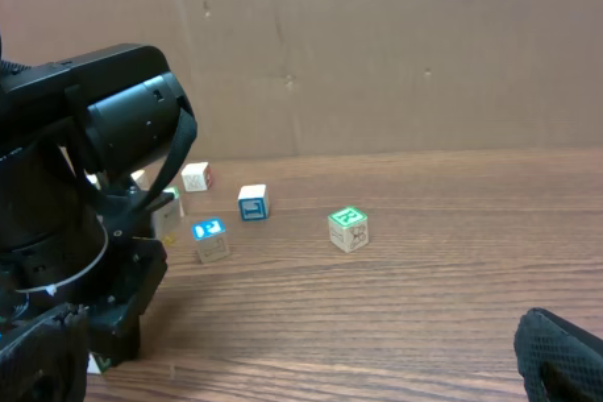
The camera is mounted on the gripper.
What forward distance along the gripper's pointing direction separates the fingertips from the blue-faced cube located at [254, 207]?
35.8 cm.
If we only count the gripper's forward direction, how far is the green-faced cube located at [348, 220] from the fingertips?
28.9 cm.
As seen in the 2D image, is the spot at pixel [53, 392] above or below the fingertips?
Below.
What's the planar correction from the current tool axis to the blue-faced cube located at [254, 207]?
Left by 7.0 cm, down by 17.0 cm.
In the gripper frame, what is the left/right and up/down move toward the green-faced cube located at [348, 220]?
Right by 3.2 cm, down by 14.5 cm.
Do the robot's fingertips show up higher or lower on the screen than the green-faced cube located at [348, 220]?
Lower.
